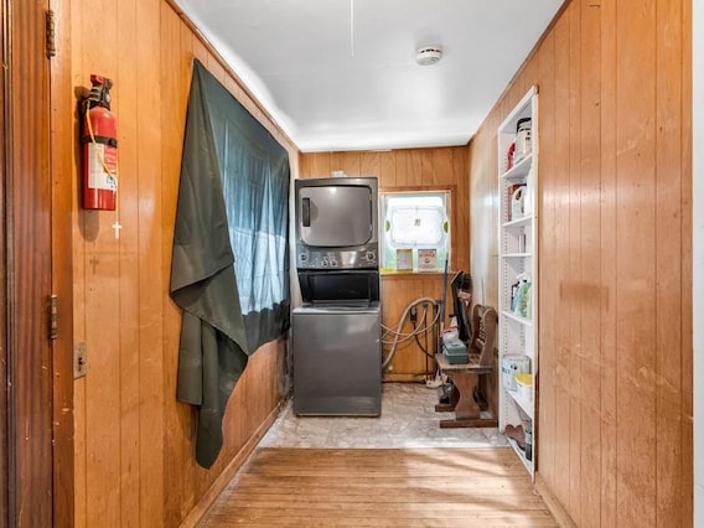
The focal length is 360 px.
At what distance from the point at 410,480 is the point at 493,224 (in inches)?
73.5

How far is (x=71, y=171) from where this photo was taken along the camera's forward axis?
1.05 meters

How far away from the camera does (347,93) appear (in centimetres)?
245

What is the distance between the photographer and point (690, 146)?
0.86m

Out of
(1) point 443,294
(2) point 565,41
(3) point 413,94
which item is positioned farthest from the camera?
(1) point 443,294

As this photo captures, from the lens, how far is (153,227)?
1.46 meters

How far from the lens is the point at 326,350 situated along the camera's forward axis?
2886 mm

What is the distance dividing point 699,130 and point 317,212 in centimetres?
254

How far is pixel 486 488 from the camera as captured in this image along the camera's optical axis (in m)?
1.94

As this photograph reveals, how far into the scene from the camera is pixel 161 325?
4.93 feet

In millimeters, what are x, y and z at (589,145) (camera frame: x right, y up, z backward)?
(936, 466, -1364)

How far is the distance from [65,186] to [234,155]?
108 centimetres

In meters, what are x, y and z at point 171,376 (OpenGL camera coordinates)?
(-0.77, -0.48, -1.58)

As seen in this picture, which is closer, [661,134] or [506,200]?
[661,134]

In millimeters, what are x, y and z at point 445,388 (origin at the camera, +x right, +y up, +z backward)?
(836, -1105, -3134)

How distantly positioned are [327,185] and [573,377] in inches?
88.7

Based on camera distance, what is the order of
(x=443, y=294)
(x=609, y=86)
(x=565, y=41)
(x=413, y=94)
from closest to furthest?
(x=609, y=86)
(x=565, y=41)
(x=413, y=94)
(x=443, y=294)

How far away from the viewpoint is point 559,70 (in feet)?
5.31

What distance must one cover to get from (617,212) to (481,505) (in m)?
1.58

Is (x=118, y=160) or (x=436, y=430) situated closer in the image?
(x=118, y=160)

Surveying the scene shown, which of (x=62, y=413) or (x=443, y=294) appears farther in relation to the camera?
(x=443, y=294)

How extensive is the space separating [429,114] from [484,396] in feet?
7.83

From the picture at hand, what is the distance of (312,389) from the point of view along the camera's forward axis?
2.90 m
